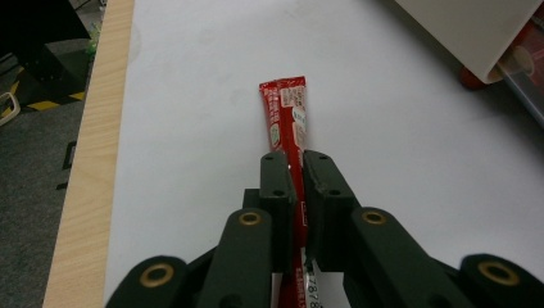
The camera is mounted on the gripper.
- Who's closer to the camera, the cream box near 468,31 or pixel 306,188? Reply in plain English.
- Closer: pixel 306,188
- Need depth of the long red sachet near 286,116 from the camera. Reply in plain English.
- Around 0.131 m.
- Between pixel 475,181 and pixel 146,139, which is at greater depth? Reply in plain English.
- My answer is pixel 146,139.
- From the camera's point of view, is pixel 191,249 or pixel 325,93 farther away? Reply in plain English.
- That would be pixel 325,93.
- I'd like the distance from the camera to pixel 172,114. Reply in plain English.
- Roughly 0.162 m.
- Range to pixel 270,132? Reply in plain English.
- Roughly 0.136 m.
